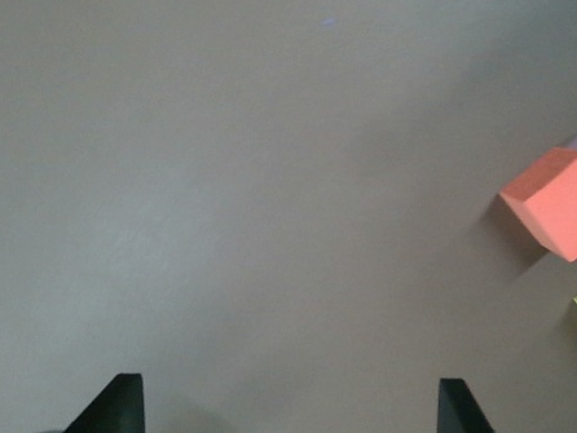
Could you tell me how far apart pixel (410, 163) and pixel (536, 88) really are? 4.7 inches
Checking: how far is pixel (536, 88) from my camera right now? 15.6 inches
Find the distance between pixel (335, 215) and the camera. 17.0 inches
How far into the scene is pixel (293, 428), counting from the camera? 18.8 inches
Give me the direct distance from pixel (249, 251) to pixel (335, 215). 3.2 inches
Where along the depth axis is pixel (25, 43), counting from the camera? 16.7 inches
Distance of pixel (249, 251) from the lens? 17.5 inches
